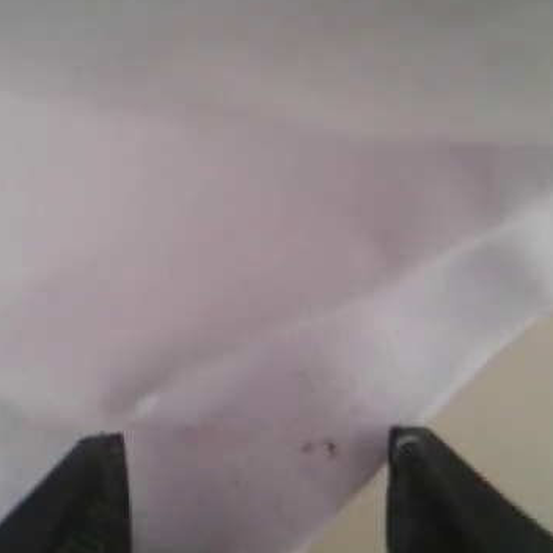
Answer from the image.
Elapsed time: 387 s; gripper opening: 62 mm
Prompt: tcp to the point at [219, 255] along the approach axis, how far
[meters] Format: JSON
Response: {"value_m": 0.046}

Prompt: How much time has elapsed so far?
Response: 387 s

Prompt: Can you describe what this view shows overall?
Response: A blurry, pale pinkish-lilac sheet of what looks like fabric fills most of the view, with soft folds running across it and a few small dark marks near the bottom. Two dark gripper fingers reach in from the lower corners, and a beige surface shows at the bottom right.

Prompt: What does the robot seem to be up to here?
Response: Possibly handling or folding cloth

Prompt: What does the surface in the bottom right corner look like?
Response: Plain beige or tan

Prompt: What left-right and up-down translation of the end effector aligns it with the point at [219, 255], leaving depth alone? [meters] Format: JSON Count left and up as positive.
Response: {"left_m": 0.007, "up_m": 0.023}

